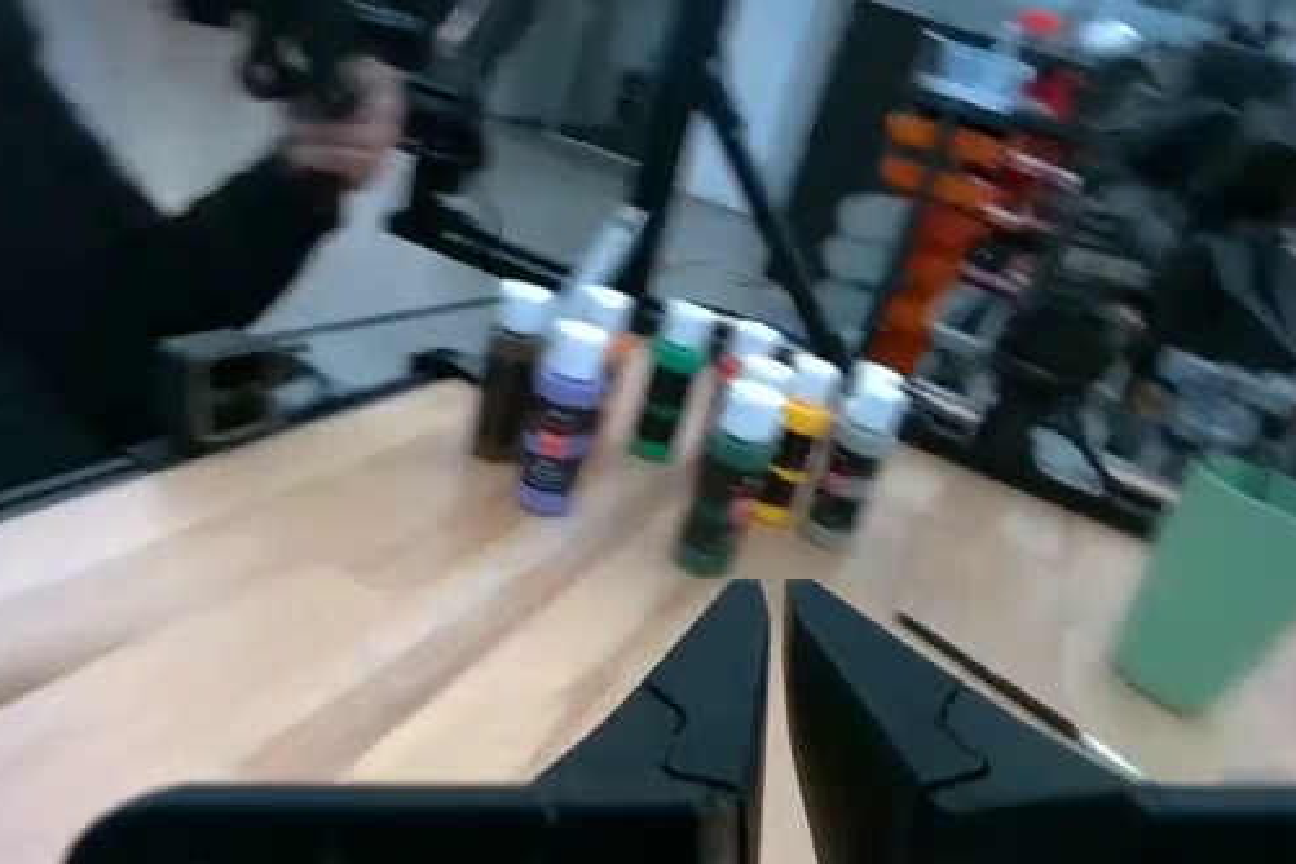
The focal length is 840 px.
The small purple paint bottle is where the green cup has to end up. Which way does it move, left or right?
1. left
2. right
1.
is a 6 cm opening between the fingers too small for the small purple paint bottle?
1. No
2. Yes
1.
